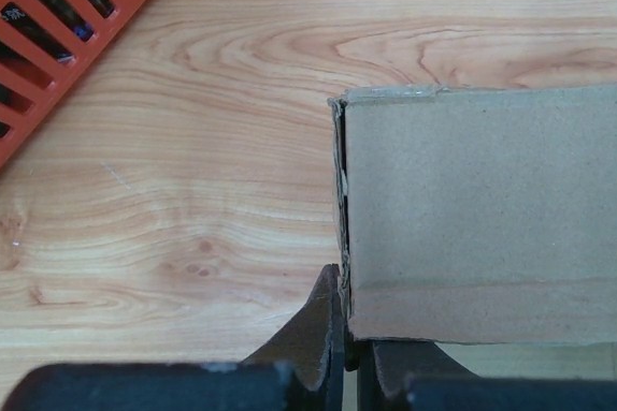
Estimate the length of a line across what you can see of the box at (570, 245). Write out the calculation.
True size ≈ 5.5 cm
Edges: (567, 88), (573, 341)
Apparent size = √((573 − 567)² + (341 − 88)²) = 253 px
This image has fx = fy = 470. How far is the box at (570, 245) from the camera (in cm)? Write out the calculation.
Depth = focal length × true size / apparent size = 470 × 5.5 / 253 = 10.2 cm
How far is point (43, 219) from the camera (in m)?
0.21
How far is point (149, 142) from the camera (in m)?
0.21
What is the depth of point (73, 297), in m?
0.20
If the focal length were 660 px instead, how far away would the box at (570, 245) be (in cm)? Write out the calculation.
Depth = focal length × true size / apparent size = 660 × 5.5 / 253 = 14.3 cm
